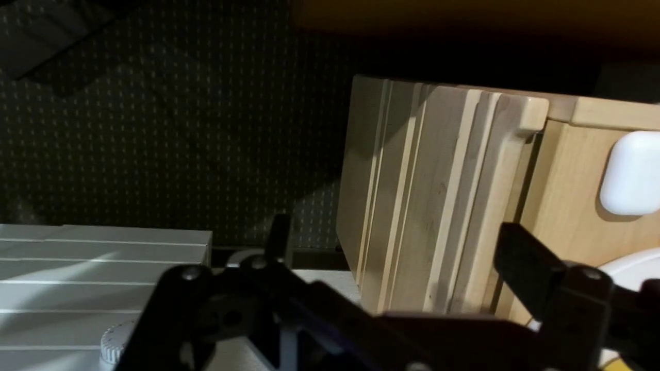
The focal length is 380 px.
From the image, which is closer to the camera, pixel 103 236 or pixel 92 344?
pixel 92 344

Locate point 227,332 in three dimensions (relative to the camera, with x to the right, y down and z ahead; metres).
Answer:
(-0.031, 0.043, 0.113)

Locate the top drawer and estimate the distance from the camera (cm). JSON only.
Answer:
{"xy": [498, 180], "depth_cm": 31.3}

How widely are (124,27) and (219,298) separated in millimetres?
958

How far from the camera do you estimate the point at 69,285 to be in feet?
2.077

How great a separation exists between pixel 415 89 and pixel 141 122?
73.1 cm

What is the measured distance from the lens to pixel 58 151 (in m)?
0.925

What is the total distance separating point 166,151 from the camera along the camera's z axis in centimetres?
96.2

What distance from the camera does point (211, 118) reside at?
37.47 inches

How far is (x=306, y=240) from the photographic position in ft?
3.584

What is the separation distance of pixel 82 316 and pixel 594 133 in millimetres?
674

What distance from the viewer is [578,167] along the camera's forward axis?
274mm

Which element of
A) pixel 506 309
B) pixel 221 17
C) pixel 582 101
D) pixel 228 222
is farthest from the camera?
pixel 228 222

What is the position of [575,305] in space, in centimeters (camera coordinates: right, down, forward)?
(6.1, 2.9, 9.4)

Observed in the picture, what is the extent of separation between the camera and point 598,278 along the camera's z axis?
0.378 ft

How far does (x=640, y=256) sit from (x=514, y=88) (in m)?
0.830

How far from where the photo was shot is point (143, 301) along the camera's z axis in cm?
61.5

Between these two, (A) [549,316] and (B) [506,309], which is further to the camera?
(B) [506,309]
